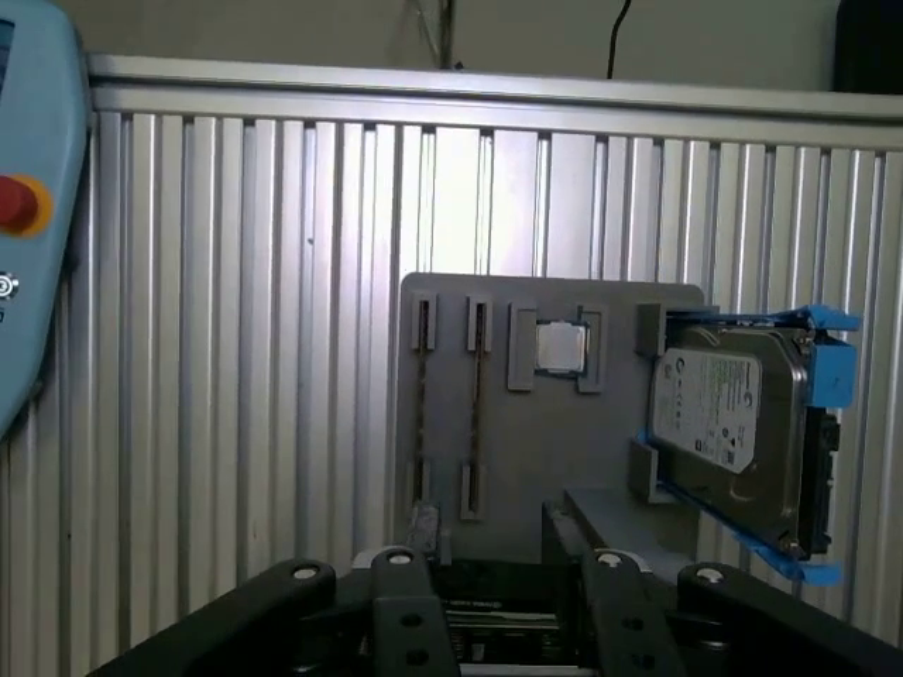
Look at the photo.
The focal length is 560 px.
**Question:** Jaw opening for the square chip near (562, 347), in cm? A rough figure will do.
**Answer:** ~3 cm

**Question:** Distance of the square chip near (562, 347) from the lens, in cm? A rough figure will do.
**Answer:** ~37 cm

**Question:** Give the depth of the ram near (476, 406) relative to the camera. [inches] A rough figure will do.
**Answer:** ~15 in

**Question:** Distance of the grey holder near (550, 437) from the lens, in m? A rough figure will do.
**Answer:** ~0.38 m

